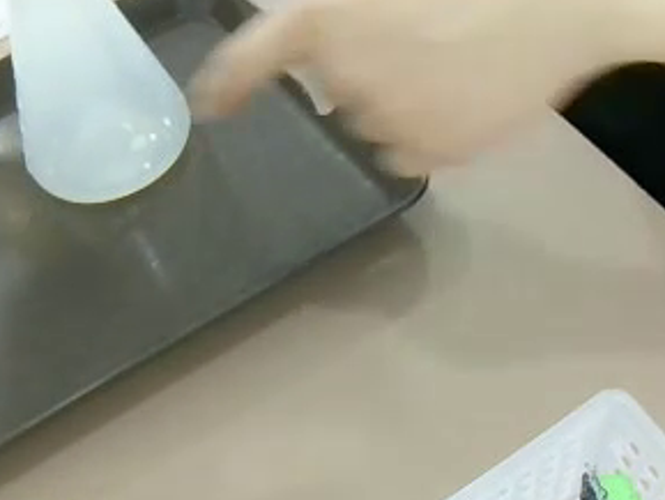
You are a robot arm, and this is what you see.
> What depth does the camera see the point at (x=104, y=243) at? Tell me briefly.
Close to 18.3 inches.
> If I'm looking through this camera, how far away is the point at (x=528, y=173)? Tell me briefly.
It's about 18.4 inches away.
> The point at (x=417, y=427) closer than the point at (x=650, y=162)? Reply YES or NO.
YES.
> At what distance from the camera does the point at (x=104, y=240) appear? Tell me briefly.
The point at (x=104, y=240) sits about 18.3 inches away.
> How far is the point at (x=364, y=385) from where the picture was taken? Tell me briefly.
15.7 inches from the camera.
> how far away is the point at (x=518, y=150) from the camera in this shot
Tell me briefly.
The depth is 18.9 inches.
